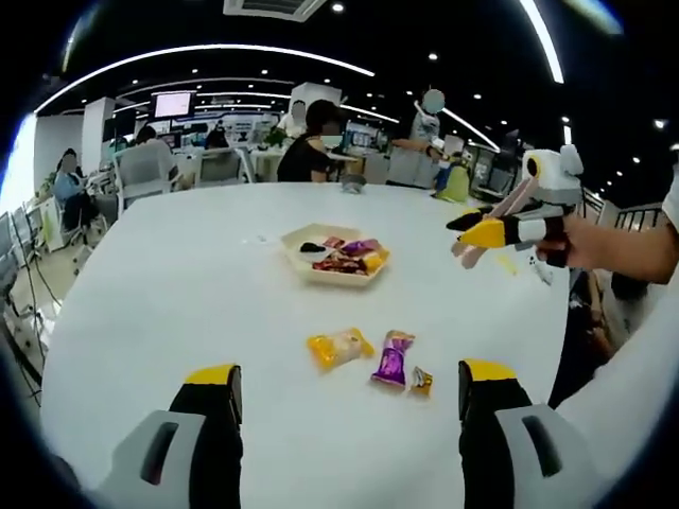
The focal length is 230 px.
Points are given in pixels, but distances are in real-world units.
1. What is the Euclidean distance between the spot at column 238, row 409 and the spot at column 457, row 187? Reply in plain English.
The estimated distance from the spot at column 457, row 187 to the spot at column 238, row 409 is 154.0 centimetres.
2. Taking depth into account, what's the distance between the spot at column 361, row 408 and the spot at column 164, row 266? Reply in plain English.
The vector from the spot at column 361, row 408 to the spot at column 164, row 266 has a length of 40.6 centimetres.
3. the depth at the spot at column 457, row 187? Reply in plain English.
Measured from the camera, the spot at column 457, row 187 is 128.5 centimetres away.
